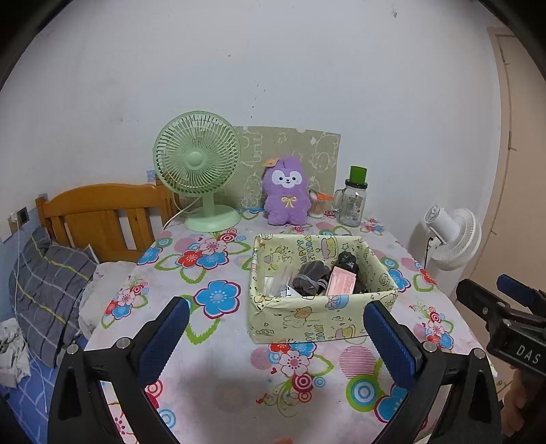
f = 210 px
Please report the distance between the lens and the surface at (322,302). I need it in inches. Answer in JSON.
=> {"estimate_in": 9.0}
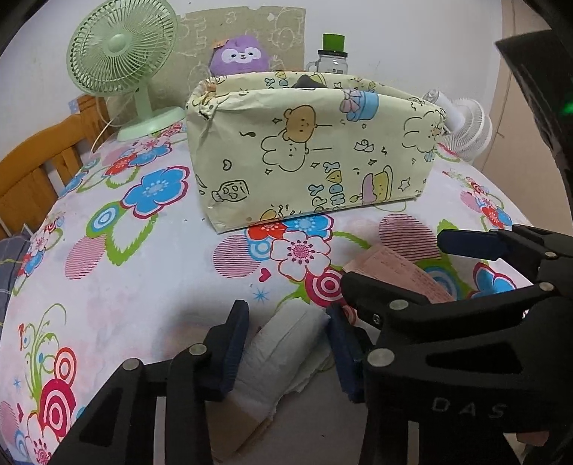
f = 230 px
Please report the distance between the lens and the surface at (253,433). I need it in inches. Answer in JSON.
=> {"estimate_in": 3.0}
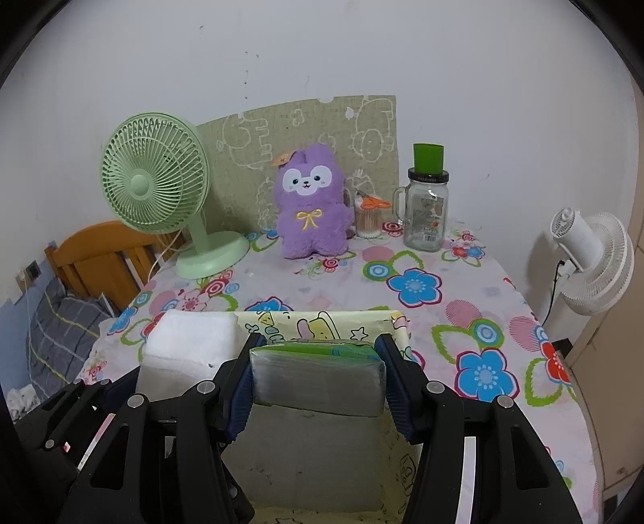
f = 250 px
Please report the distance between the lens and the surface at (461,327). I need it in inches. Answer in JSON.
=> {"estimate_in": 10.6}
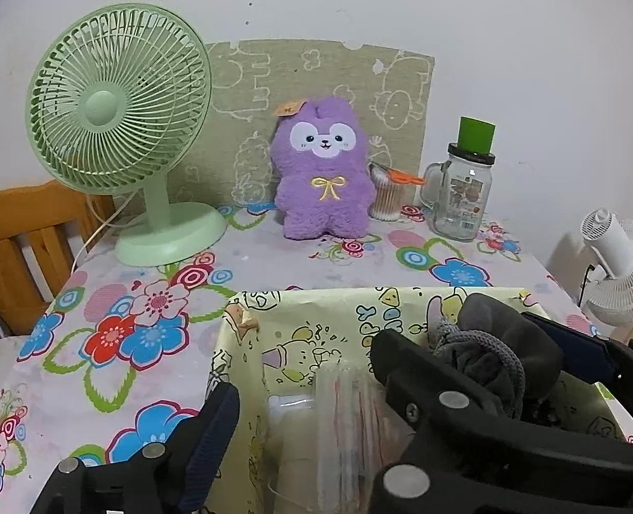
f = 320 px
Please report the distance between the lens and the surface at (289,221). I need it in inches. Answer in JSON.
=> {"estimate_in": 16.7}
